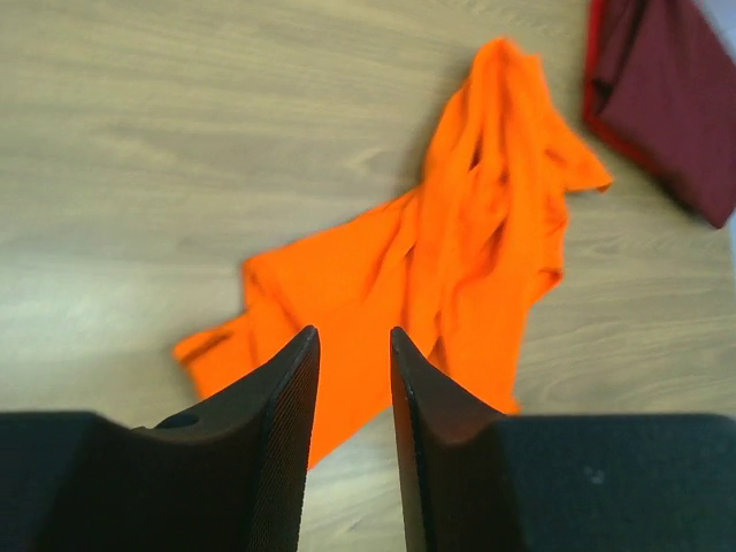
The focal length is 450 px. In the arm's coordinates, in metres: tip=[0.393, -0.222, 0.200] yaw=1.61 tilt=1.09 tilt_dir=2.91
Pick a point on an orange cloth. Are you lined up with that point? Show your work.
Orange cloth: pixel (451, 261)
Where the gripper would land if it went straight down: (246, 344)
Gap right in the picture ≈ 0.151 m
Gap up in the picture ≈ 0.064 m
Picture right, in the arm's axes = (cos(yaw), sin(yaw)) = (cos(1.61), sin(1.61)) = (-0.039, 0.999)
Picture up, in the arm's axes = (-sin(yaw), cos(yaw)) = (-0.999, -0.039)
Move = gap right × picture right + gap up × picture up = 0.151 × (-0.039, 0.999) + 0.064 × (-0.999, -0.039) = (-0.070, 0.148) m
Target = tip + move = (0.393, -0.222) + (-0.070, 0.148) = (0.323, -0.074) m
Length of the move = √((-0.070)² + 0.148²) = 0.164 m
Lined up (within 0.02 m)? 0.164 ≥ 0.02, so no
